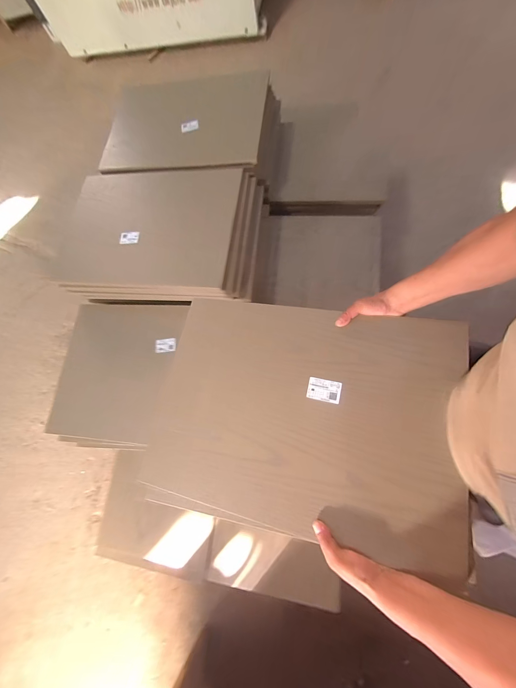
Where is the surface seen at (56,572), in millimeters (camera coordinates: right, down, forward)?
(-844, 959, 1126)

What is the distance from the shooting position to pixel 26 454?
1.28 meters

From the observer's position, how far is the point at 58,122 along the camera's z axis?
169.3 centimetres

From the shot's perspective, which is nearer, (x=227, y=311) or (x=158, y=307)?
(x=227, y=311)

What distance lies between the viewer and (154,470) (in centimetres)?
53.0

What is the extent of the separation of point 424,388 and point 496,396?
0.577ft

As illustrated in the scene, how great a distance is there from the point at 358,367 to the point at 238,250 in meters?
0.57

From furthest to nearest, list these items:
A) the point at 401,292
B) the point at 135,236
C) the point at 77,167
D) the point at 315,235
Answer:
1. the point at 77,167
2. the point at 315,235
3. the point at 135,236
4. the point at 401,292

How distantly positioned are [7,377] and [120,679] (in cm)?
139.1

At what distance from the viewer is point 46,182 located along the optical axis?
5.384 ft

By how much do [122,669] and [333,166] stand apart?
7.874ft

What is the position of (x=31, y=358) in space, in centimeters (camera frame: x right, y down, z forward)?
(-118.4, 7.5, 140.3)

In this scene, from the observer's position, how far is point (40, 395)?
1357mm

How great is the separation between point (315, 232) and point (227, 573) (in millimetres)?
1129

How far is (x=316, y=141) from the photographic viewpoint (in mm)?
1347

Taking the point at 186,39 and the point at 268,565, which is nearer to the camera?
the point at 268,565

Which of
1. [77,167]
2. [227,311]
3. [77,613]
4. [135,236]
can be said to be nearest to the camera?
[227,311]

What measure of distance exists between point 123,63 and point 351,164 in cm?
159.9

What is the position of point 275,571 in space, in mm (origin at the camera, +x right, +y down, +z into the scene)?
(52, 687, 808)

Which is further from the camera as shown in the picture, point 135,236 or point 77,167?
point 77,167

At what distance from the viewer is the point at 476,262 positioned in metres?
0.39

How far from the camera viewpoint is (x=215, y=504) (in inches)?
19.39

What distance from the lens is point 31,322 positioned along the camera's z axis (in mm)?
1415
